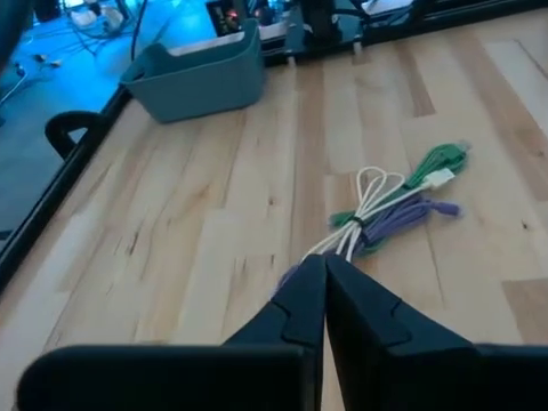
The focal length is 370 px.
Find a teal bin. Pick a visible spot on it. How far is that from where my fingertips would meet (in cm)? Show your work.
Where the fingertips would meet: pixel (325, 273), depth ≈ 11.0 cm
Teal bin: pixel (206, 81), depth ≈ 52.9 cm
Forward = object depth − fingertip depth = 52.9 − 11.0 = 41.9 cm
Right of the fingertips ≈ -13.2 cm
Down from the fingertips ≈ -20.2 cm
Total distance = √(forward² + right² + down²) = √(41.9² + (-13.2)² + (-20.2)²) = 48.4 cm
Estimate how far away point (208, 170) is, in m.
0.474
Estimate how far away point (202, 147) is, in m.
0.516
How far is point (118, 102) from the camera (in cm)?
66.9
